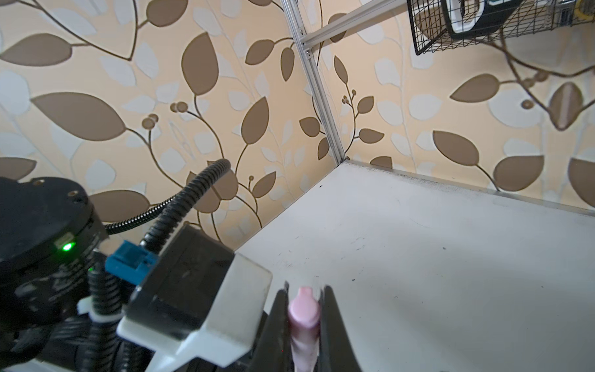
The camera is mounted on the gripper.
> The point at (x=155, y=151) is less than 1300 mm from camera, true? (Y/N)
Y
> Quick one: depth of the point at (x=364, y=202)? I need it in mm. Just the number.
625
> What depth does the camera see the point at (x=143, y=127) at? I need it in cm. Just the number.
56.8
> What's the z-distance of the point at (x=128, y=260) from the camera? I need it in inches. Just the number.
3.5
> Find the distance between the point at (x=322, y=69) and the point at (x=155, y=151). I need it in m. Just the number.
0.566
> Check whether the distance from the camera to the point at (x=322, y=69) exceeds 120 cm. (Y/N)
N
